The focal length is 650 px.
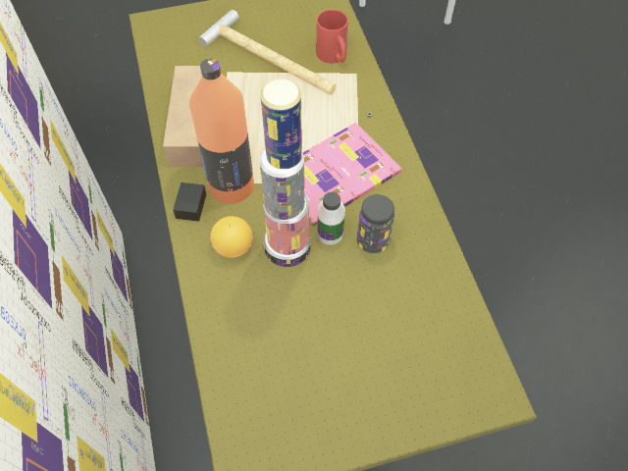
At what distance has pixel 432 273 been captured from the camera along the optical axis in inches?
45.38

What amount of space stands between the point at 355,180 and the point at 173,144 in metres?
0.35

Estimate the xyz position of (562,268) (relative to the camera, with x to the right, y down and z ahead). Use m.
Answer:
(0.835, 0.110, 2.174)

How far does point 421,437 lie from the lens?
100.4 centimetres

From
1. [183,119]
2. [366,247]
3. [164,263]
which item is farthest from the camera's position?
[164,263]

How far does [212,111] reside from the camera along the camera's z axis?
1.02 meters

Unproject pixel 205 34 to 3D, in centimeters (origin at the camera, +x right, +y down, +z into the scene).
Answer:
(-23.9, -44.1, 142.5)

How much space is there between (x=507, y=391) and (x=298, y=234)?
0.42m

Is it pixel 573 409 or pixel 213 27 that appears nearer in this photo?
pixel 213 27

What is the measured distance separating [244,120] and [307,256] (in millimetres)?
266

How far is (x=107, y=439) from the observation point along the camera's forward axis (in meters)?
1.36

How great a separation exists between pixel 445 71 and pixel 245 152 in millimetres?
1730

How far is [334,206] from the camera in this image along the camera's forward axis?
1091mm

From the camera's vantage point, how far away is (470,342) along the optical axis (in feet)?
3.56

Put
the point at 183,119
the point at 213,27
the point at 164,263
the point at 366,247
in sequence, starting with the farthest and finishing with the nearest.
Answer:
the point at 164,263
the point at 213,27
the point at 183,119
the point at 366,247

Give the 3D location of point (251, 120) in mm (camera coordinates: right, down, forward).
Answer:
(-128, -237, 1334)

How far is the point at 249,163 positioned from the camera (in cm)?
117.2

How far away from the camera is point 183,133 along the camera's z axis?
1.23 metres

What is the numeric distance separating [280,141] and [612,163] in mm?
1917

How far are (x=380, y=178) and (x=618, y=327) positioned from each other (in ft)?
4.08

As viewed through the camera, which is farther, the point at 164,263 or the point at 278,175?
the point at 164,263

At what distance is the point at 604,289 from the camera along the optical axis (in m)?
2.13
